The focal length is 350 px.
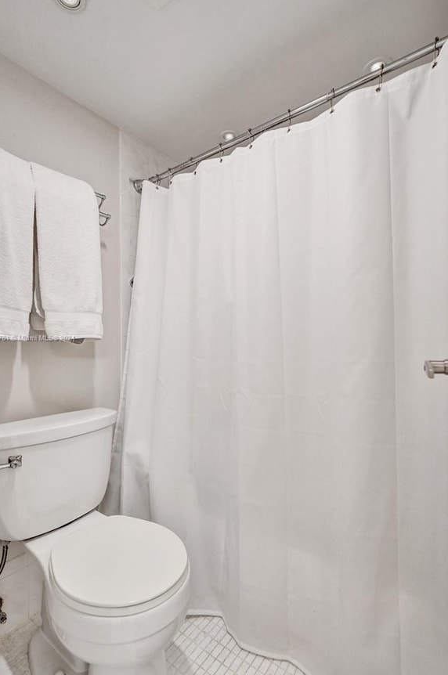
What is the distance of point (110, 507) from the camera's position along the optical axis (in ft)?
5.41

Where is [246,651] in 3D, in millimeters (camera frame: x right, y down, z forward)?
(79, 1118, 1241)

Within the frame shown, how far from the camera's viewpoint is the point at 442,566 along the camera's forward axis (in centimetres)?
93

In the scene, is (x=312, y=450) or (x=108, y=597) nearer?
(x=108, y=597)

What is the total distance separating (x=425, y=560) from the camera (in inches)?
37.5

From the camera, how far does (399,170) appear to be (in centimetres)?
102

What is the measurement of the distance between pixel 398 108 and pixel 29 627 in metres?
2.17

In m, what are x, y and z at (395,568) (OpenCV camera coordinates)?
(0.50, 0.67, 1.01)

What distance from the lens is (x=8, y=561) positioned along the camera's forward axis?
1278 mm

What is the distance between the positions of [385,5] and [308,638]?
80.5 inches

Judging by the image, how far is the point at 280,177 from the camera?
1243 millimetres

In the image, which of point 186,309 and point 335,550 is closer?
point 335,550

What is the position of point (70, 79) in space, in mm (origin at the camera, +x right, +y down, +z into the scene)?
(-615, -1035, 1401)

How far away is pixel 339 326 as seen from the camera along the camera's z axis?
1084mm

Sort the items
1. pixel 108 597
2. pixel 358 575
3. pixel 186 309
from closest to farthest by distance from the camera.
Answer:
pixel 108 597, pixel 358 575, pixel 186 309

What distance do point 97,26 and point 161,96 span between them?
351 mm

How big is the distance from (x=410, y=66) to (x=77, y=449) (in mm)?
1893

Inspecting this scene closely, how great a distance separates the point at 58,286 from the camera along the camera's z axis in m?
1.31

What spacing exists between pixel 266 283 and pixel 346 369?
1.35 feet

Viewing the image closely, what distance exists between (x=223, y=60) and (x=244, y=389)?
122 centimetres

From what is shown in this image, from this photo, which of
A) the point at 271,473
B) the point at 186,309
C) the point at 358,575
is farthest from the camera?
the point at 186,309

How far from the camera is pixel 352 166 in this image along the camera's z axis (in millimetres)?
1057

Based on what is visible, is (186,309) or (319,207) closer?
(319,207)
